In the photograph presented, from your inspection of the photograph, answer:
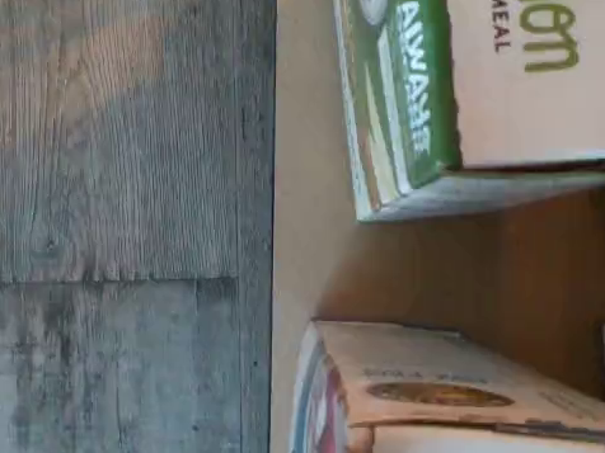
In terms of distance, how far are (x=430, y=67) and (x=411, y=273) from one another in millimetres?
204

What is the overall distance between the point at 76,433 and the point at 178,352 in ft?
0.225

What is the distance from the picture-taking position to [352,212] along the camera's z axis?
0.335 meters

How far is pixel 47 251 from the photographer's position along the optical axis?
41.9 cm

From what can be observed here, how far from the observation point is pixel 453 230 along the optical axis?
1.093 feet

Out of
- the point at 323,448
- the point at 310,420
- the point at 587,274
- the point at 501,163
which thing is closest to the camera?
the point at 501,163

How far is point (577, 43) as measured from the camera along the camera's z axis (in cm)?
13.5

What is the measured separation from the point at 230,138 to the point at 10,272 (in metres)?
0.138

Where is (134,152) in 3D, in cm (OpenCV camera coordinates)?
(-9.1, -4.0, 42.1)

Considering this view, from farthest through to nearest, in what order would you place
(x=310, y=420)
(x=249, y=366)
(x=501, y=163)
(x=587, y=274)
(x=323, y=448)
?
(x=249, y=366) > (x=587, y=274) > (x=310, y=420) > (x=323, y=448) > (x=501, y=163)

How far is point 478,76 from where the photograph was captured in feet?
0.440

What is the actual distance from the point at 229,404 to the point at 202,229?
95mm

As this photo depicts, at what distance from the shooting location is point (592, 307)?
32.9 cm

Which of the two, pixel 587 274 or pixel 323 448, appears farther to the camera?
pixel 587 274

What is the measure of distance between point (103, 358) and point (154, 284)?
0.048m

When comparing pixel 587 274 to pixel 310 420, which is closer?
pixel 310 420

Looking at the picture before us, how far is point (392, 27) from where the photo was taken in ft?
0.522

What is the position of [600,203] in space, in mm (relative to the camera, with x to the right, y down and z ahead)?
(131, -10, 334)

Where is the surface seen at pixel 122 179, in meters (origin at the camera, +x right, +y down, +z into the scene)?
(-0.097, -0.025, 0.420)

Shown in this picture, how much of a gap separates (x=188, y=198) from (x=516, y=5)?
301 mm

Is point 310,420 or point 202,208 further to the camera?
point 202,208

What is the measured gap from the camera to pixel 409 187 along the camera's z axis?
6.57 inches

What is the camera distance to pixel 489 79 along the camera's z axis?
0.440ft
